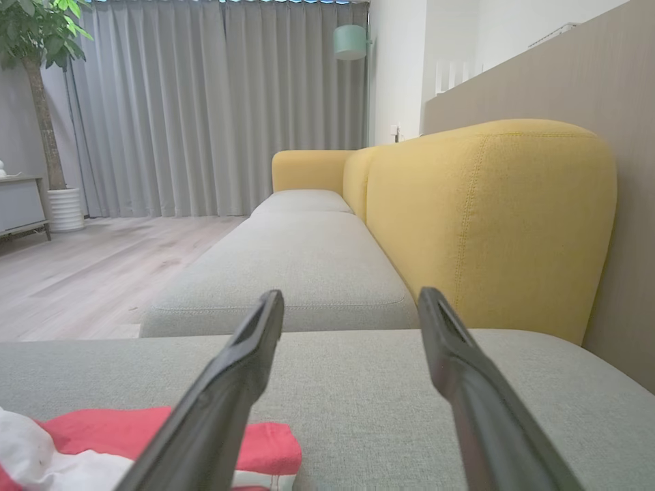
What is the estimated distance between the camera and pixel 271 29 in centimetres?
352.6

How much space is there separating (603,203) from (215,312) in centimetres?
72.5

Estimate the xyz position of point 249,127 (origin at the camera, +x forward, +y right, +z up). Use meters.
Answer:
(3.698, -0.819, 1.235)

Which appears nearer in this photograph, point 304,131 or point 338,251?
point 338,251

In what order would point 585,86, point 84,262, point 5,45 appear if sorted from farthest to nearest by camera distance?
point 5,45, point 84,262, point 585,86

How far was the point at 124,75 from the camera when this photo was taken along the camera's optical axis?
3544mm

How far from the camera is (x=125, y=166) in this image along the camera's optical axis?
374.0cm

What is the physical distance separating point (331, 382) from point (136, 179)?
4.096 meters

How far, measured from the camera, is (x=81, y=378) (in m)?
0.358

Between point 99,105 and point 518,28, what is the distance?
12.606 ft

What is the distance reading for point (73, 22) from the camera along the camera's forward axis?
2.922 meters

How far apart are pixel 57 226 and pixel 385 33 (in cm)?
319.8

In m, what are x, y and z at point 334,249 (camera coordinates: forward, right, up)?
(0.928, 0.020, -0.013)

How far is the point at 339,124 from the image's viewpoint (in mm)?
3739

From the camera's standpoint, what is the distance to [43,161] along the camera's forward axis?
10.308 ft

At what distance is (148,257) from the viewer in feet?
7.312

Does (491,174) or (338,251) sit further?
(338,251)

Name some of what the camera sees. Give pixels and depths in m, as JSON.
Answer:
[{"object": "garment", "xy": [86, 444], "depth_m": 0.216}]
